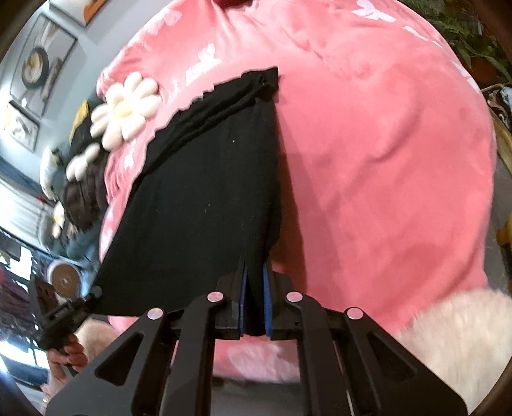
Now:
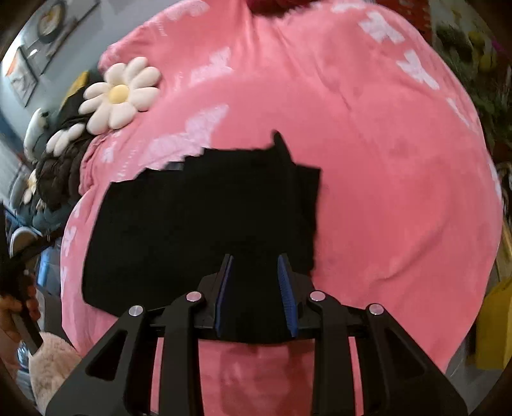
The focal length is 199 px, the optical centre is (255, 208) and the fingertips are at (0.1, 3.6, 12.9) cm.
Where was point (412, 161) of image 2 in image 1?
[377, 74]
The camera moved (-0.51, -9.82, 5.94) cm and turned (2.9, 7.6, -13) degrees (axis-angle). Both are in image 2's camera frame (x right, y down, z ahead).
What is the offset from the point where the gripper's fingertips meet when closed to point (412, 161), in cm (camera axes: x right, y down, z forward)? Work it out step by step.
In image 1: (377, 74)
Lens distortion: too large to triangulate
Depth ≈ 20.5 cm
Right of the camera ≈ 21.7 cm
Down from the camera ≈ -6.6 cm
Offset = (right, down, depth) − fingertips = (21.7, -6.6, 20.5) − (0.1, 3.6, 12.9) = (21.6, -10.2, 7.6) cm
Would closing now pinch that exact spot? no
